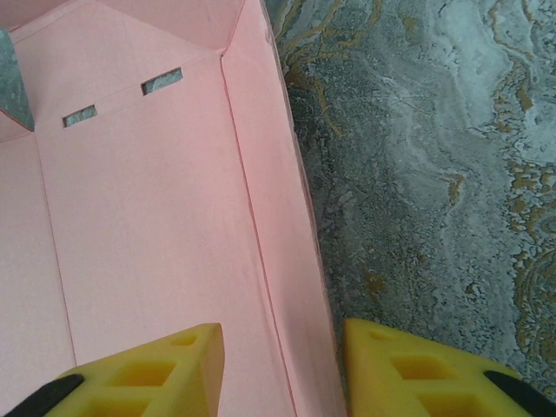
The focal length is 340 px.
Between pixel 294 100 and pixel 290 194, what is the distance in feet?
0.138

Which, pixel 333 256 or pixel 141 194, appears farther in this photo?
pixel 141 194

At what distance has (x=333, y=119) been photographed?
0.115 m

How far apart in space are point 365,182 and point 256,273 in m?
0.049

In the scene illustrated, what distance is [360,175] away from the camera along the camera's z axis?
0.369ft

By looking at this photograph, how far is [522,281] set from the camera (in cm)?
9.8

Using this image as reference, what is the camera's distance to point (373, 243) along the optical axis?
0.111 meters

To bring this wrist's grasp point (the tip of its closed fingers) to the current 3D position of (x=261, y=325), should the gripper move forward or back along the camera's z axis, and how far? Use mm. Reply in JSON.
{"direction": "forward", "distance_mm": 26}

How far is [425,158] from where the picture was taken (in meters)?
0.106

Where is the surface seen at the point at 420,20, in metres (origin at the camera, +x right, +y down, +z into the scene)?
(0.045, -0.059, 0.106)

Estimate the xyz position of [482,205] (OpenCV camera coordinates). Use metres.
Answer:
(0.061, -0.001, 0.101)

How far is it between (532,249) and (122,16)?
0.170 meters

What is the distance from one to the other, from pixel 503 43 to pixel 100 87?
0.147 m

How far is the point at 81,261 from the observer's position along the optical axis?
0.470 feet

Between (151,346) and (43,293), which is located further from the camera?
(43,293)

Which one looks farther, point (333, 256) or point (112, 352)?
point (112, 352)

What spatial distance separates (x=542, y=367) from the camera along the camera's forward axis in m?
0.097

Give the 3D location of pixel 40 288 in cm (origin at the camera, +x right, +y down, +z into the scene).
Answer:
(-10.6, 3.6, 15.0)

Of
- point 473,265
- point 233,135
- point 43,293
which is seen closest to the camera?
point 473,265

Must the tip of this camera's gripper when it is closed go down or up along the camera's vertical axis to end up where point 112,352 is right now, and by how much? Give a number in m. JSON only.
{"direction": "down", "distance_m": 0.024}

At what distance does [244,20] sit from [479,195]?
8.9 centimetres

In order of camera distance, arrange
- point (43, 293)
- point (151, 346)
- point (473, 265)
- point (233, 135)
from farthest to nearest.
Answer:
1. point (43, 293)
2. point (233, 135)
3. point (473, 265)
4. point (151, 346)

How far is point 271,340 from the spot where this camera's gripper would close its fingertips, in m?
0.027

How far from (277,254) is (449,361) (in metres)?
0.057

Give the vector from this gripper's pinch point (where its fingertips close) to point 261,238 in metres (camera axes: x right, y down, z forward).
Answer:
(-0.007, -0.025, 0.026)

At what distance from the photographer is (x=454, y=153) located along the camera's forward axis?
10.3 centimetres

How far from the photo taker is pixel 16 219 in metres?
0.154
